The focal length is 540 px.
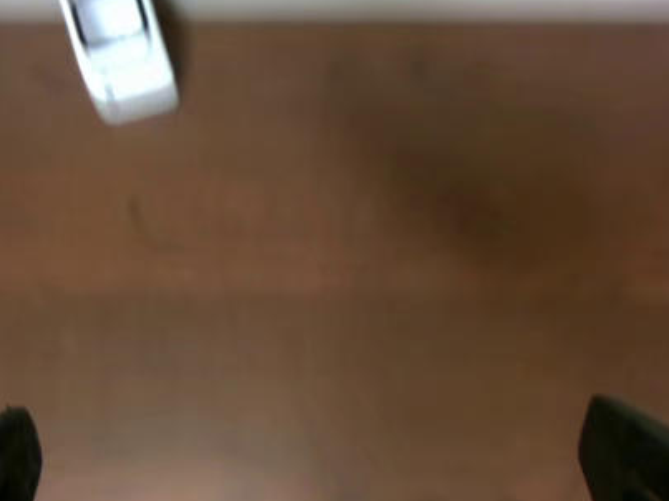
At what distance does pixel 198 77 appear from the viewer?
596mm

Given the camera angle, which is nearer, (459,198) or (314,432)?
(314,432)

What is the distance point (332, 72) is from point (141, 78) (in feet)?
0.680

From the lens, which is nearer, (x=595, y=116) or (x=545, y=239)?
(x=545, y=239)

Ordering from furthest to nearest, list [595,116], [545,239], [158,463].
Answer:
1. [595,116]
2. [545,239]
3. [158,463]

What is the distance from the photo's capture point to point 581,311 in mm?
527

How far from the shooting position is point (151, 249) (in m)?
0.529

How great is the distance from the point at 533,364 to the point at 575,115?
278 millimetres

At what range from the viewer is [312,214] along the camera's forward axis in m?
0.548

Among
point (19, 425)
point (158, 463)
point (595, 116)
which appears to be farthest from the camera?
point (595, 116)

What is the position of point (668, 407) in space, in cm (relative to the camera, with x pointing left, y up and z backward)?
(-29.9, -14.1, -50.0)

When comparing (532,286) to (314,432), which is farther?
(532,286)

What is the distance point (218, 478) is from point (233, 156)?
316 millimetres

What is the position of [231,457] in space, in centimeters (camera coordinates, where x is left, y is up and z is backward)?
(9.1, -18.2, -46.9)

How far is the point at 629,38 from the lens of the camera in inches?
24.93

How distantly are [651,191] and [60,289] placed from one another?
0.605 metres

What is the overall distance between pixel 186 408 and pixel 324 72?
385 mm

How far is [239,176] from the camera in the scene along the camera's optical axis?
0.558 m

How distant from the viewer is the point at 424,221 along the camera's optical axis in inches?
21.65

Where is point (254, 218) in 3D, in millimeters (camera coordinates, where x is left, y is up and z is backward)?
(82, 33, -544)

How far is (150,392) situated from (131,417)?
0.027m

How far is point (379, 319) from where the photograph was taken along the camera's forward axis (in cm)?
51.5

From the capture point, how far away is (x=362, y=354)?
0.503 m
